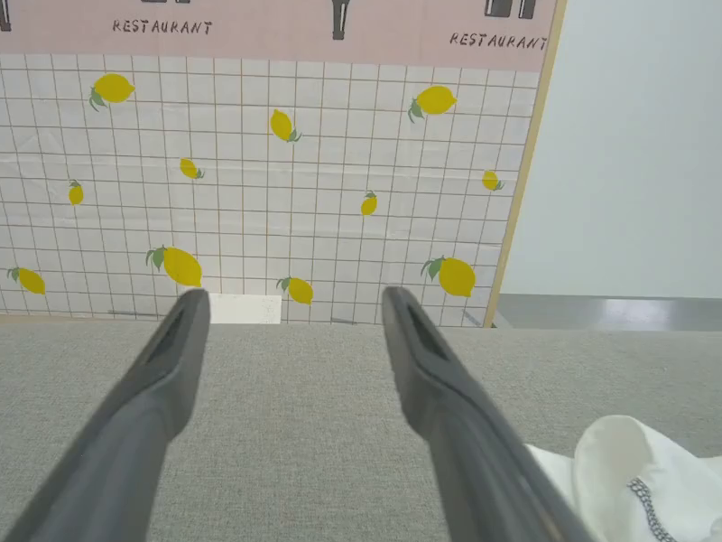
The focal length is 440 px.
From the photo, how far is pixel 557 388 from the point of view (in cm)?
38.4

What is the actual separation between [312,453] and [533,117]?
829mm

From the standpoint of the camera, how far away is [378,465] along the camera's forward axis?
0.28m

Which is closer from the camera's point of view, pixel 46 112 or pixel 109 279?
pixel 46 112

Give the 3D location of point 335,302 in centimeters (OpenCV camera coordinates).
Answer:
(-6.0, 6.9, 101.0)

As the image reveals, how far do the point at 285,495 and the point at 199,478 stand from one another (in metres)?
0.05

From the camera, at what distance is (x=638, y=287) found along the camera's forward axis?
4.381 feet

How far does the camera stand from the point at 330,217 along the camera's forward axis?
0.93 m

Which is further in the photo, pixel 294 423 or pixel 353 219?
pixel 353 219

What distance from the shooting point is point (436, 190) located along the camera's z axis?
0.94 meters

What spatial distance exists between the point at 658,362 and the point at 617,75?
881 mm

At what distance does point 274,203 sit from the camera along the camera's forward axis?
2.950 feet

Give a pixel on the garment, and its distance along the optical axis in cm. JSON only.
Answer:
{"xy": [694, 522], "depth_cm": 24.9}

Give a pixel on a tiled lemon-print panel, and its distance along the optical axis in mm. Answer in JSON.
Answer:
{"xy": [208, 178], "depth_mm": 857}

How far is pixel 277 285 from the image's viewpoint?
38.32 inches

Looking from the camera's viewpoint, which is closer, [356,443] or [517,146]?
[356,443]

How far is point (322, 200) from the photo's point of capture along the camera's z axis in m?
0.91

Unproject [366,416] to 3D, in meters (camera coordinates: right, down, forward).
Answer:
(0.003, 0.102, 0.317)

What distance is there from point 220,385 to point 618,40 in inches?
45.42
